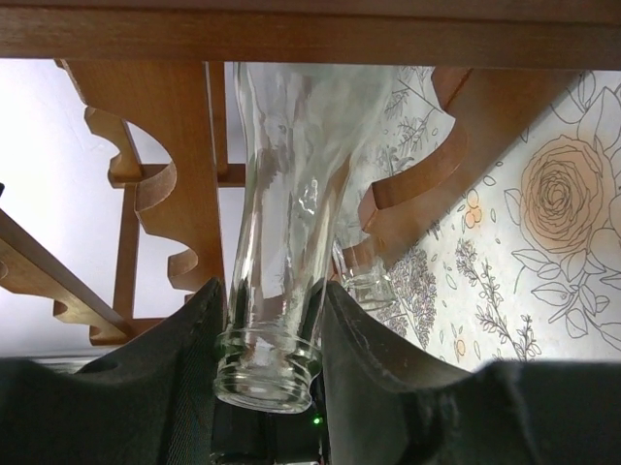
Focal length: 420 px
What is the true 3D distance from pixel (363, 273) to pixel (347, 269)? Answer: approx. 12 mm
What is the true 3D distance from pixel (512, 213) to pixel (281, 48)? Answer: approx. 116 mm
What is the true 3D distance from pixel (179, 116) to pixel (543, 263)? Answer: approx. 135 mm
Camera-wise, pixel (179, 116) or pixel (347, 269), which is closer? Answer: pixel (179, 116)
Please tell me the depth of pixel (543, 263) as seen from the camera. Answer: approx. 155 mm
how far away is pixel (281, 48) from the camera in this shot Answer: approx. 101 mm
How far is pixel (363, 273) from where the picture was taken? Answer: approx. 259 mm
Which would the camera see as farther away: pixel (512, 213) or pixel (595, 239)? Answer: pixel (512, 213)
